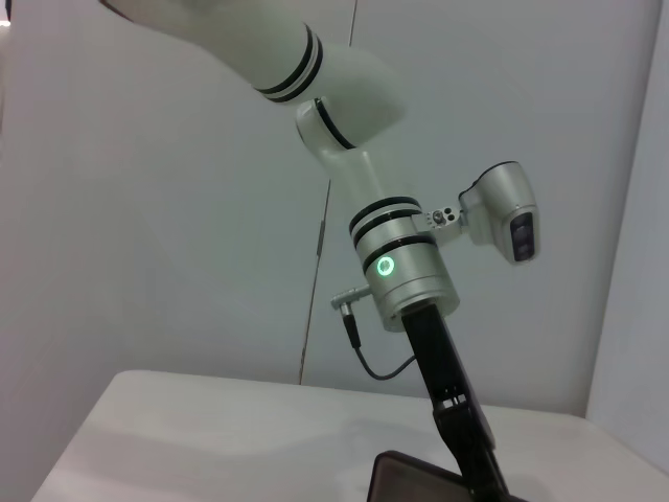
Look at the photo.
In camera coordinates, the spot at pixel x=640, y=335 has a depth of 86.1 centimeters.
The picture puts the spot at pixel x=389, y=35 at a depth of 84.6 centimeters.
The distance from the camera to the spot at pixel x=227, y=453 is 64.7 centimeters.
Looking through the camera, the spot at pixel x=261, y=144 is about 84.7 centimeters away.
